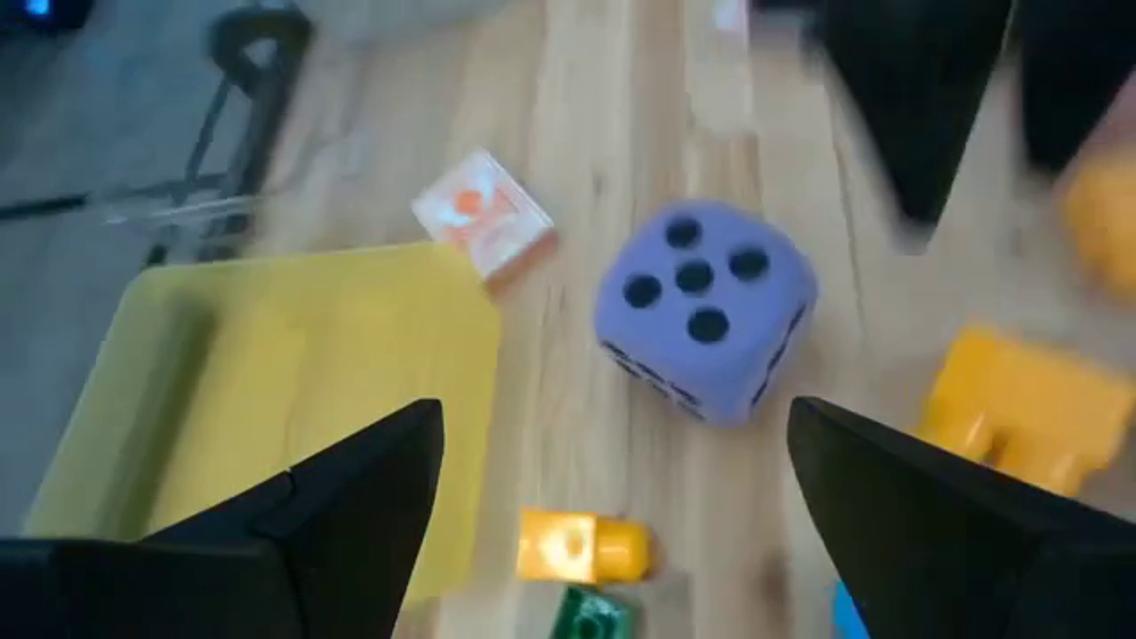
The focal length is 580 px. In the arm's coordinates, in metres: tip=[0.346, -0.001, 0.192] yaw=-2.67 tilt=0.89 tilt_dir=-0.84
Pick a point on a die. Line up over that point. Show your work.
Die: at (707, 290)
Where the gripper would land: (720, 554)
Error right in the picture ~ 0.013 m (as if seen from straight overhead; perspective puts the point's pixel left of the landing spot)
Error up in the picture ~ 0.094 m
Picture right, in the arm's axes = (cos(yaw), sin(yaw)) = (cos(-2.67), sin(-2.67)) = (-0.891, -0.454)
Picture up, in the arm's axes = (-sin(yaw), cos(yaw)) = (0.454, -0.891)
Move = error right * picture right + error up * picture up = 0.013 * (-0.891, -0.454) + 0.094 * (0.454, -0.891) = (0.031, -0.090) m
New position = tip + move = (0.346, -0.001) + (0.031, -0.090) = (0.377, -0.091) m
Distance to move = sqrt(0.031**2 + (-0.090)**2) = 0.095 m
Lined up already (within 0.02 m)? 0.095 >= 0.02, so no
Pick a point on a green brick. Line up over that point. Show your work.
Green brick: at (581, 613)
Where the gripper would land: (720, 554)
Error right in the picture ~ -0.063 m
Error up in the picture ~ -0.025 m
Picture right, in the arm's axes = (cos(yaw), sin(yaw)) = (cos(-2.67), sin(-2.67)) = (-0.891, -0.454)
Picture up, in the arm's axes = (-sin(yaw), cos(yaw)) = (0.454, -0.891)
Move = error right * picture right + error up * picture up = -0.063 * (-0.891, -0.454) + (-0.025) * (0.454, -0.891) = (0.045, 0.051) m
New position = tip + move = (0.346, -0.001) + (0.045, 0.051) = (0.391, 0.050) m
Distance to move = sqrt(0.045**2 + 0.051**2) = 0.068 m
Lined up already (within 0.02 m)? 0.068 >= 0.02, so no
